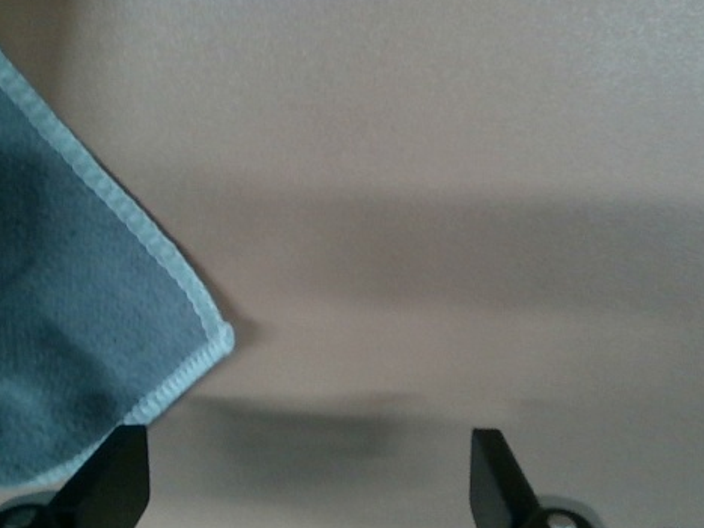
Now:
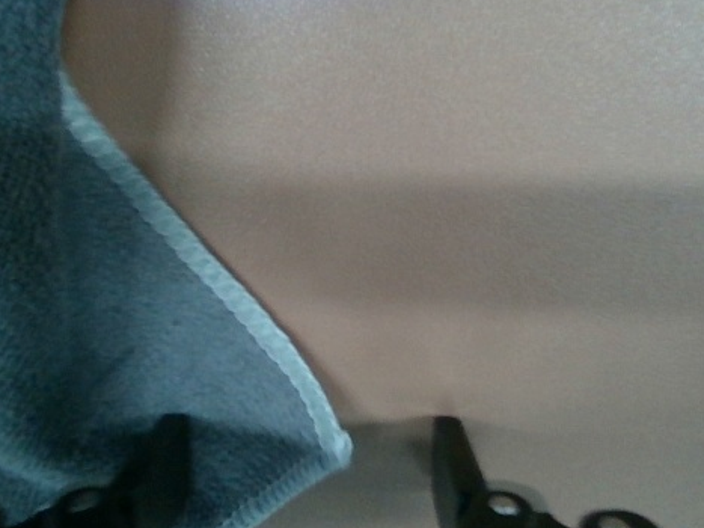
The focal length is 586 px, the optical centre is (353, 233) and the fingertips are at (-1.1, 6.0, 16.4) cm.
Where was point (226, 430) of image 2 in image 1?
[122, 333]
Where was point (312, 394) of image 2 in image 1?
[198, 294]
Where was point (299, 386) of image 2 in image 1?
[186, 288]
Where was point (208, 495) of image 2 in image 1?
[110, 394]
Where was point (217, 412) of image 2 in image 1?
[113, 317]
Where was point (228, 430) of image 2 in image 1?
[123, 333]
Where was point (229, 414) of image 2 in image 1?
[124, 318]
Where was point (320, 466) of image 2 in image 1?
[207, 355]
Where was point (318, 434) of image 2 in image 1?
[204, 329]
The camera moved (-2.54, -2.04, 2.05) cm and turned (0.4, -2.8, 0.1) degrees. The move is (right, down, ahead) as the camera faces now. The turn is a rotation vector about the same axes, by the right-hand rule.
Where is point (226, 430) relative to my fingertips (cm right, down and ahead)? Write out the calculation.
Same point in image 1: (122, 333)
Lens distortion: small
With the camera's turn undone = (122, 333) rotated by (-0.4, 2.8, -0.1) degrees = (154, 336)
Shift in y = 336 - 430 = -94 px
Pixels from centre = 336 - 233 = 103 px
Depth = (focal length * move down - pixels from centre * move ahead) / shift = (586 * (-2.04) - 103 * 2.05) / (-94) = (-1195.44 - 211.15) / (-94) = -1406.59 / (-94) = 15.0 cm
Right of the camera = (x - centre x) * depth / focal length = (226 - 353) * 15.0 / 586 = -3.3 cm
Down from the camera = (y - centre y) * depth / focal length = (430 - 233) * 15.0 / 586 = 5.0 cm
From the fingertips = (right, down, depth) - fingertips = (-3.3, 5.0, 15.0) - (-1.1, 6.0, 16.4) = (-2.2, -1.0, -1.4) cm
Would the fingertips close on that exact spot? maybe
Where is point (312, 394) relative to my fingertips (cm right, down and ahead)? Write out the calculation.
Same point in image 1: (198, 294)
Lens distortion: small
With the camera's turn undone = (198, 294) rotated by (-0.4, 2.8, -0.1) degrees = (228, 298)
Shift in y = 298 - 394 = -96 px
Pixels from centre = 298 - 233 = 65 px
Depth = (focal length * move down - pixels from centre * move ahead) / shift = (586 * (-2.04) - 65 * 2.05) / (-96) = (-1195.44 - 133.25) / (-96) = -1328.69 / (-96) = 13.8 cm
Right of the camera = (x - centre x) * depth / focal length = (312 - 353) * 13.8 / 586 = -1.0 cm
Down from the camera = (y - centre y) * depth / focal length = (394 - 233) * 13.8 / 586 = 3.8 cm
From the fingertips = (right, down, depth) - fingertips = (-1.0, 3.8, 13.8) - (-1.1, 6.0, 16.4) = (0.1, -2.2, -2.6) cm
Would the fingertips close on that exact spot? no
